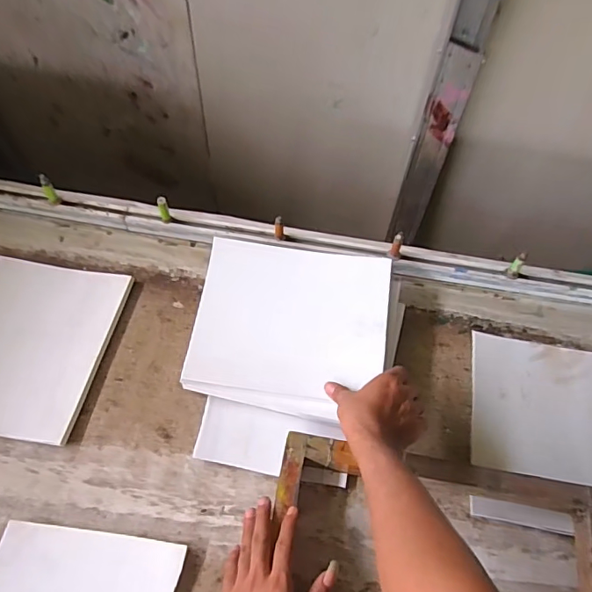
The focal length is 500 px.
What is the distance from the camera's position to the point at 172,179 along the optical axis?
1.25 m

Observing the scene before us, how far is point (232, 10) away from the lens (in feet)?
3.02

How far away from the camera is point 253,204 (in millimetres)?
1276

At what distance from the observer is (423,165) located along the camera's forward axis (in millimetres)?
1057

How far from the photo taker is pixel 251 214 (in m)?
1.29

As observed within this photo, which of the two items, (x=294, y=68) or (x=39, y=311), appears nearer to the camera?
(x=39, y=311)

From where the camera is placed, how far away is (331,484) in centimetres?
61.3

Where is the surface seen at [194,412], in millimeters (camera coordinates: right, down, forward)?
(-139, 163, 669)

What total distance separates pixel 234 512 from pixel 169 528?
0.08 m

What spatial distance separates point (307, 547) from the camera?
1.875ft

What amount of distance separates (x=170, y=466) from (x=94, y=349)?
204 mm

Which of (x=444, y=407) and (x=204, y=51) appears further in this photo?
(x=204, y=51)

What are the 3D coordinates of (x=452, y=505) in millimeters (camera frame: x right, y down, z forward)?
(199, 269, 610)

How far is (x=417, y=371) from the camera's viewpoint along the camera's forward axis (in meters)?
0.71

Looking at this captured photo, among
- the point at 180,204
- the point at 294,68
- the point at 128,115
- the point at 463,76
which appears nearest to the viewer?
the point at 463,76

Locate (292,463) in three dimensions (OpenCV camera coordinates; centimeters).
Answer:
(-0.5, 20.8, 59.5)

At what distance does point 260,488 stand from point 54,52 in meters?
0.95

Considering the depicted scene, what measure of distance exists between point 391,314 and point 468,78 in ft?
1.55

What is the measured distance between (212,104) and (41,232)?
1.525 feet

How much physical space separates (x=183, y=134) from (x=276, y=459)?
80.2 centimetres

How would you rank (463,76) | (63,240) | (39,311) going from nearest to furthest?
(39,311)
(63,240)
(463,76)

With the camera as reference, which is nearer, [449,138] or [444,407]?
[444,407]

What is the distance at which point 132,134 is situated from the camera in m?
1.17
